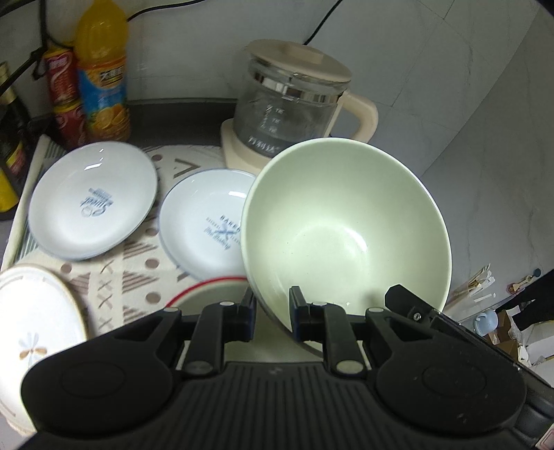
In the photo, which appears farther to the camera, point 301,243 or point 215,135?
point 215,135

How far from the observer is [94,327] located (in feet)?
0.73

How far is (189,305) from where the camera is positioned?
18.6 cm

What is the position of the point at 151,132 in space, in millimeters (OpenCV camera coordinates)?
(-217, -174, 395)

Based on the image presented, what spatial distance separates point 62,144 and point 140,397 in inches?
18.63

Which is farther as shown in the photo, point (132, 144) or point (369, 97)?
point (369, 97)

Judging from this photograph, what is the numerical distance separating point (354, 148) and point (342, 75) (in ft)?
0.62

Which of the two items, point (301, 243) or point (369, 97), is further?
point (369, 97)

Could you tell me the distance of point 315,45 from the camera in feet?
1.26

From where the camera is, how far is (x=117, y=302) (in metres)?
0.25

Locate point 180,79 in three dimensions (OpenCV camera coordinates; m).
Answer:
(-0.166, -0.270, 0.382)

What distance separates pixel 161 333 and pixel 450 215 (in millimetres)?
1008

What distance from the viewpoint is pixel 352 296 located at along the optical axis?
18.7cm

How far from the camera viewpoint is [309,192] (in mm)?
183

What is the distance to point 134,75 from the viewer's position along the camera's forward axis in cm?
33.8

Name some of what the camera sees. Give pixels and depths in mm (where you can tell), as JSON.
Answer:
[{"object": "red-rimmed dish", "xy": [208, 287], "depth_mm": 194}, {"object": "patterned cloth", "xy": [135, 273], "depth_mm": 273}, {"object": "flower motif", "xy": [32, 349]}, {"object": "pale green bowl", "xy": [346, 225], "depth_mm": 199}]

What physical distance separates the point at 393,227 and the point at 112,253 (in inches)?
12.17

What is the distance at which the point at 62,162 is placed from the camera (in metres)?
0.28
